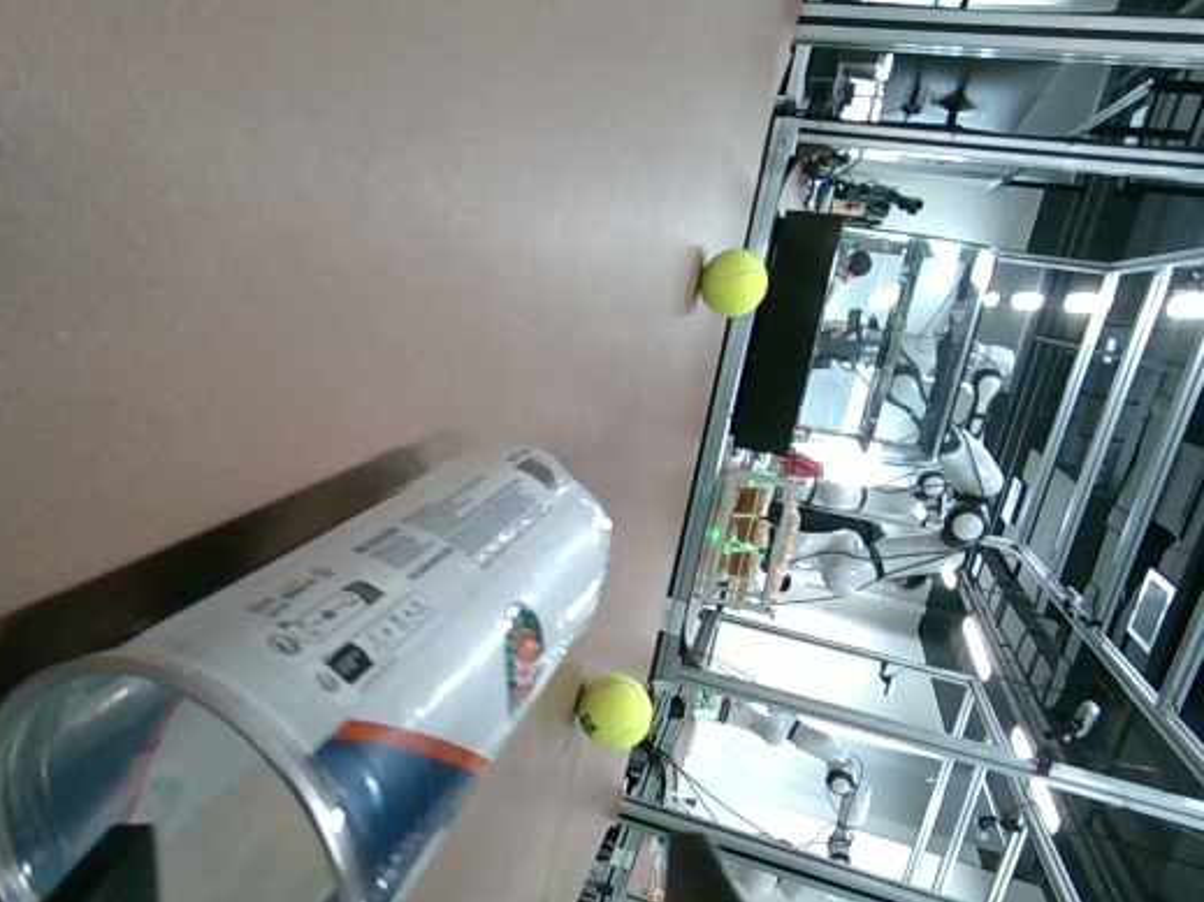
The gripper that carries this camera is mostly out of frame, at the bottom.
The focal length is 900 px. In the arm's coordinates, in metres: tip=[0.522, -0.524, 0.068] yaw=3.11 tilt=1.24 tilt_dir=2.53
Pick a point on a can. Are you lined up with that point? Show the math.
Can: at (390, 652)
Going straight down, the gripper lands at: (403, 882)
Gap right in the picture ≈ 0.029 m
Gap up in the picture ≈ 0.027 m
Picture right, in the arm's axes = (cos(yaw), sin(yaw)) = (cos(3.11), sin(3.11)) = (-1.000, 0.032)
Picture up, in the arm's axes = (-sin(yaw), cos(yaw)) = (-0.032, -1.000)
Move = gap right × picture right + gap up × picture up = 0.029 × (-1.000, 0.032) + 0.027 × (-0.032, -1.000) = (-0.030, -0.026) m
Target = tip + move = (0.522, -0.524) + (-0.030, -0.026) = (0.492, -0.550) m
Distance to move = √((-0.030)² + (-0.026)²) = 0.040 m
Lined up (within 0.02 m)? 0.040 ≥ 0.02, so no
